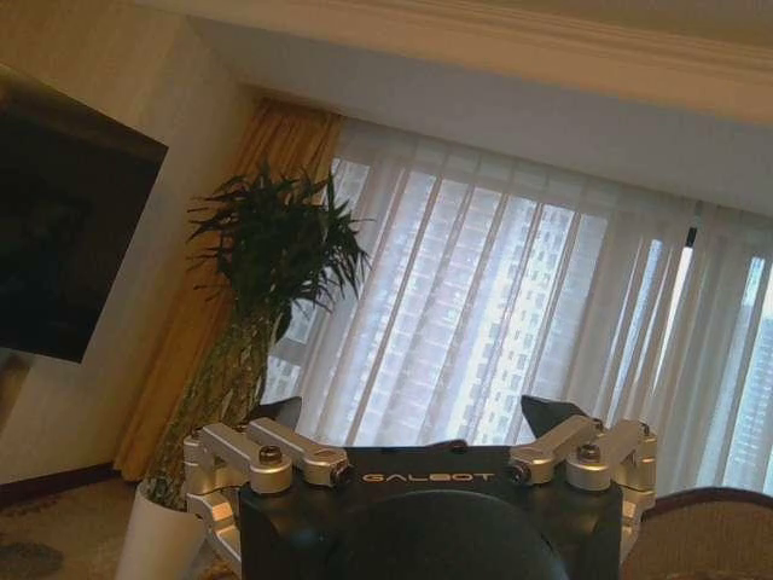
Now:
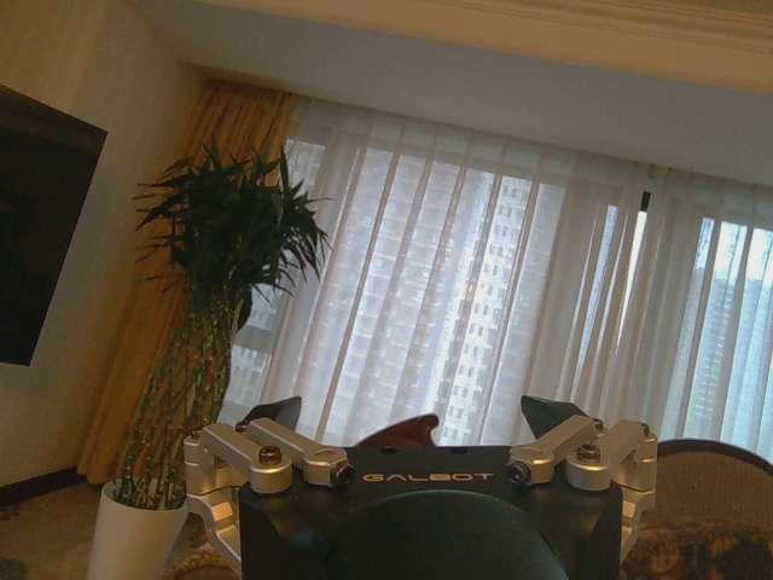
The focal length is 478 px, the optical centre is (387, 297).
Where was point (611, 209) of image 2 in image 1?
[655, 243]
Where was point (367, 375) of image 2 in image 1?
[398, 393]
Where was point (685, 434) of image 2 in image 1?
[724, 482]
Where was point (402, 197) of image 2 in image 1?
[441, 218]
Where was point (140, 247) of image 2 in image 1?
[188, 255]
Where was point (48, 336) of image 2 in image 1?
[98, 336]
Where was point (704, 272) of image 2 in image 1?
[752, 312]
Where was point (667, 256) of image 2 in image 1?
[712, 295]
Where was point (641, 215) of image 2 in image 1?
[687, 251]
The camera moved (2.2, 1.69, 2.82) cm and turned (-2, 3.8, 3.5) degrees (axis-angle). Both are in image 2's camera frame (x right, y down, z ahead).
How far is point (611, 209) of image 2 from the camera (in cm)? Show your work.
Same point in image 1: (655, 243)
Lens distortion: small
With the camera's turn undone = (655, 243) rotated by (2, -3.8, -3.5) degrees = (612, 213)
Shift in y = 213 - 209 = 4 px, too small to triangulate
Depth ≈ 248.2 cm
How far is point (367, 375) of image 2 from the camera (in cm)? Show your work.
Same point in image 1: (398, 393)
Lens distortion: small
With the camera's turn undone = (398, 393) rotated by (2, -3.8, -3.5) degrees = (372, 376)
Shift in x = 372 - 367 = 5 px, too small to triangulate
Depth ≈ 249.4 cm
